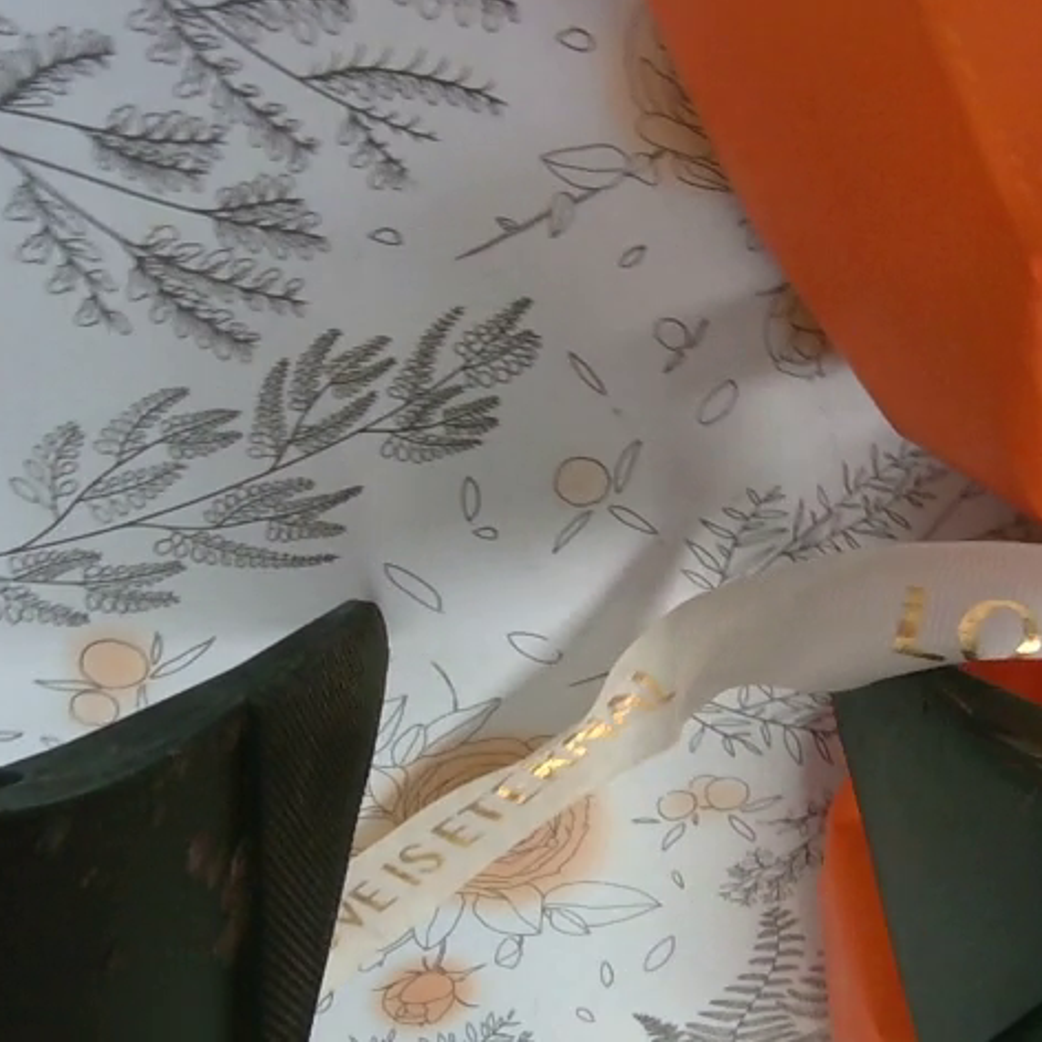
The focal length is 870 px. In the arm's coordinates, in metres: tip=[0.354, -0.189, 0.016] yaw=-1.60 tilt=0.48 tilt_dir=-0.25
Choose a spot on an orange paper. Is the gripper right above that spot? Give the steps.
Orange paper: pixel (1029, 193)
Where the gripper would land: (599, 602)
Offset right in the picture: about 0.036 m
Offset up in the picture: about 0.071 m
Picture right, in the arm's axes = (cos(yaw), sin(yaw)) = (cos(-1.60), sin(-1.60)) = (-0.029, -1.000)
Picture up, in the arm's axes = (-sin(yaw), cos(yaw)) = (1.000, -0.029)
Move = offset right * picture right + offset up * picture up = 0.036 * (-0.029, -1.000) + 0.071 * (1.000, -0.029) = (0.070, -0.038) m
New position = tip + move = (0.354, -0.189) + (0.070, -0.038) = (0.424, -0.227) m
Distance to move = sqrt(0.070^2 + (-0.038)^2) = 0.080 m
Lined up (within 0.02 m)? 0.080 >= 0.02, so no
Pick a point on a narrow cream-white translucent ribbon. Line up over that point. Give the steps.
Narrow cream-white translucent ribbon: pixel (833, 623)
Where the gripper would land: (599, 602)
Offset right in the picture: about 0.030 m
Offset up in the picture: about 0.015 m (measured in the arm's xy plane; from this camera angle, the point appears below the landing spot)
Picture right, in the arm's axes = (cos(yaw), sin(yaw)) = (cos(-1.60), sin(-1.60)) = (-0.029, -1.000)
Picture up, in the arm's axes = (-sin(yaw), cos(yaw)) = (1.000, -0.029)
Move = offset right * picture right + offset up * picture up = 0.030 * (-0.029, -1.000) + 0.015 * (1.000, -0.029) = (0.014, -0.030) m
New position = tip + move = (0.354, -0.189) + (0.014, -0.030) = (0.368, -0.219) m
Distance to move = sqrt(0.014^2 + (-0.030)^2) = 0.033 m
Lined up before the move (within 0.02 m)? 0.033 >= 0.02, so no
